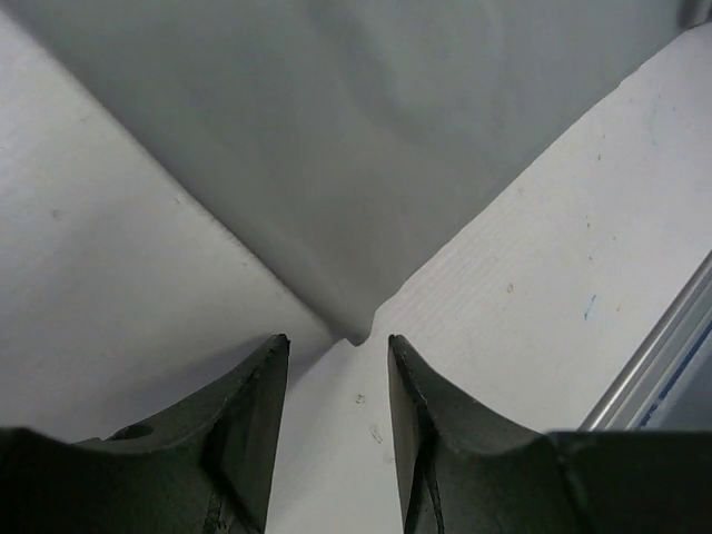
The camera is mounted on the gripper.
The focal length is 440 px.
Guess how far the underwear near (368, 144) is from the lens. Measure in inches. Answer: 5.9 inches
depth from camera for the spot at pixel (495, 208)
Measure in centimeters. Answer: 19.3 centimeters
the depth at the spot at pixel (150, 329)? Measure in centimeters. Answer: 12.7 centimeters
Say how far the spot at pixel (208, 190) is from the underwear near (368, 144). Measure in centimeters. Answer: 5.7 centimeters
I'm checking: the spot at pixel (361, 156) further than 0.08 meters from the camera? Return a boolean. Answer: true
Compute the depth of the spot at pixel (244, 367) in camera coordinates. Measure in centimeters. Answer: 10.9 centimeters
